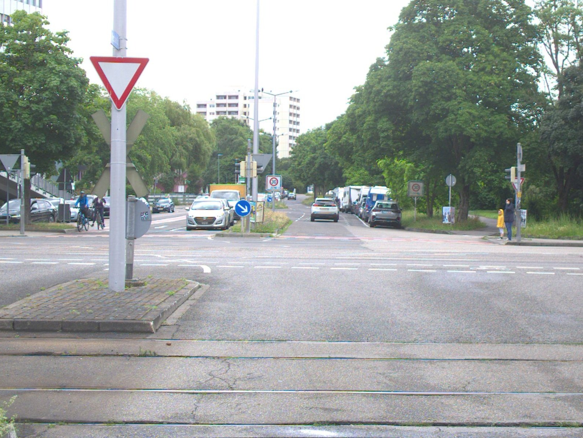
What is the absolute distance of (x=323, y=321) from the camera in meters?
14.8

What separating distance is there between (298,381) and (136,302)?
5.88 m

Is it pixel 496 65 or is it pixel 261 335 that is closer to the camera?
pixel 261 335

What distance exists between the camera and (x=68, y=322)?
13.7 meters

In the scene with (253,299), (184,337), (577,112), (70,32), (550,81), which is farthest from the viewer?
(550,81)

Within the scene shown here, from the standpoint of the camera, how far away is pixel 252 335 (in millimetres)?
13644

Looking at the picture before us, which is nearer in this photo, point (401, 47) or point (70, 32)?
point (70, 32)

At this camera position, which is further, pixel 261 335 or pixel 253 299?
pixel 253 299

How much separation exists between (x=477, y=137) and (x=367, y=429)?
6218 cm

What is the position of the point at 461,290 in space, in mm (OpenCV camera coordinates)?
(2515, 1045, 18436)

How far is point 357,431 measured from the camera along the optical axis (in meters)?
8.13

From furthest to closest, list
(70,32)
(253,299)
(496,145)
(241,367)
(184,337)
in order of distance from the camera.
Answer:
(496,145)
(70,32)
(253,299)
(184,337)
(241,367)

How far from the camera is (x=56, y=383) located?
33.0ft

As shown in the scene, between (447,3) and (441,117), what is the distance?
617cm

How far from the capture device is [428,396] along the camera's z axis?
9828 millimetres

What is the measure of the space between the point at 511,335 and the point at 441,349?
1.37 metres

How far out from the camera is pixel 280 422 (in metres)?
8.50

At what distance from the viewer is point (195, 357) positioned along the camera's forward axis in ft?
38.6

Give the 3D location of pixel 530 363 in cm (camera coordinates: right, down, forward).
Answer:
(227, 136, 1186)

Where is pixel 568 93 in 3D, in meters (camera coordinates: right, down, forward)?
(15.35, -6.89, 69.01)

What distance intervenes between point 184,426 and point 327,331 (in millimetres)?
5746

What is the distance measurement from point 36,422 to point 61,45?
4545 cm

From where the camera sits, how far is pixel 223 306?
16.3 meters
